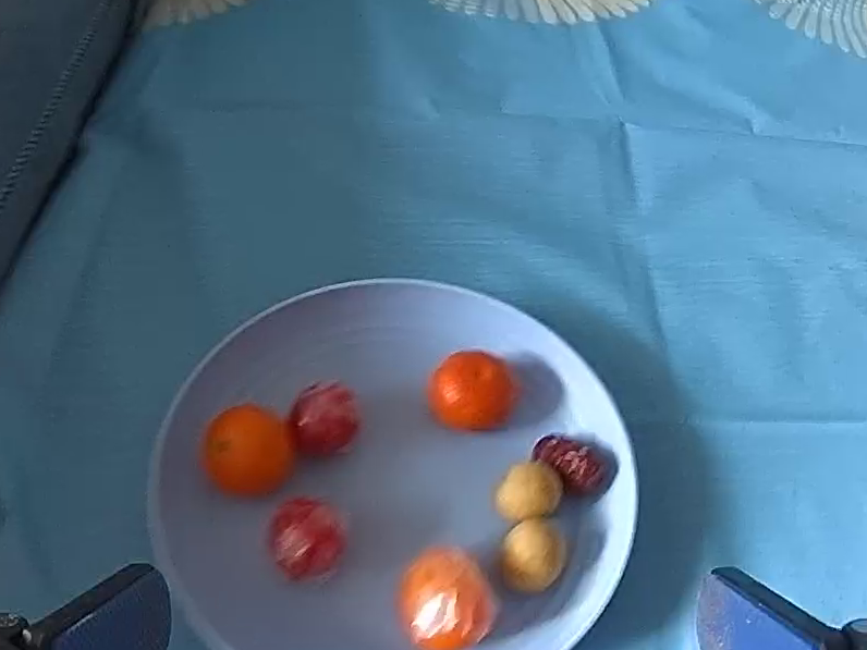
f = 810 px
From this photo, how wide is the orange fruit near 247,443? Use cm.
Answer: 3.8 centimeters
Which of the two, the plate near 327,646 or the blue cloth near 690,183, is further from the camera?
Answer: the blue cloth
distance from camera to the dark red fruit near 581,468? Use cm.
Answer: 32.4 centimeters
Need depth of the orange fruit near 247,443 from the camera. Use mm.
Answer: 314 millimeters
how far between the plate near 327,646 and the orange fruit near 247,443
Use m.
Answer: 0.085 meters
